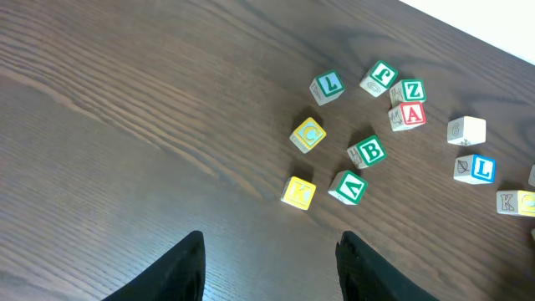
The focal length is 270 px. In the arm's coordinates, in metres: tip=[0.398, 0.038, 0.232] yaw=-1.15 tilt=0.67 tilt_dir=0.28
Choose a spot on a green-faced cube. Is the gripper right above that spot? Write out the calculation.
Green-faced cube: at (328, 87)
Where the gripper would land: (246, 218)
Offset right in the image: about 0.094 m
Offset up in the image: about 0.158 m
Image right, in the arm's axes = (cos(yaw), sin(yaw)) = (cos(-1.15), sin(-1.15)) = (0.408, -0.913)
Image up, in the arm's axes = (-sin(yaw), cos(yaw)) = (0.913, 0.408)
Move = offset right * image right + offset up * image up = 0.094 * (0.408, -0.913) + 0.158 * (0.913, 0.408) = (0.183, -0.021) m
New position = tip + move = (0.398, 0.038) + (0.183, -0.021) = (0.581, 0.017) m
Length of the move = sqrt(0.183^2 + (-0.021)^2) = 0.184 m
Lined up (within 0.02 m)? 0.184 >= 0.02, so no
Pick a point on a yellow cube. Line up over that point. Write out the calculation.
Yellow cube: at (299, 189)
Where the gripper would land: (246, 218)
Offset right in the image: about 0.059 m
Offset up in the image: about 0.034 m
Image right, in the arm's axes = (cos(yaw), sin(yaw)) = (cos(-1.15), sin(-1.15)) = (0.408, -0.913)
Image up, in the arm's axes = (-sin(yaw), cos(yaw)) = (0.913, 0.408)
Move = offset right * image right + offset up * image up = 0.059 * (0.408, -0.913) + 0.034 * (0.913, 0.408) = (0.055, -0.040) m
New position = tip + move = (0.398, 0.038) + (0.055, -0.040) = (0.453, -0.002) m
Length of the move = sqrt(0.055^2 + (-0.040)^2) = 0.068 m
Already lined up (within 0.02 m)? 0.068 >= 0.02, so no
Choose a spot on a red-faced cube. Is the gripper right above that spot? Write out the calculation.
Red-faced cube: at (407, 114)
Where the gripper would land: (246, 218)
Offset right in the image: about 0.196 m
Offset up in the image: about 0.130 m
Image right, in the arm's axes = (cos(yaw), sin(yaw)) = (cos(-1.15), sin(-1.15)) = (0.408, -0.913)
Image up, in the arm's axes = (-sin(yaw), cos(yaw)) = (0.913, 0.408)
Move = offset right * image right + offset up * image up = 0.196 * (0.408, -0.913) + 0.130 * (0.913, 0.408) = (0.199, -0.126) m
New position = tip + move = (0.398, 0.038) + (0.199, -0.126) = (0.597, -0.088) m
Length of the move = sqrt(0.199^2 + (-0.126)^2) = 0.236 m
Lined up (within 0.02 m)? 0.236 >= 0.02, so no
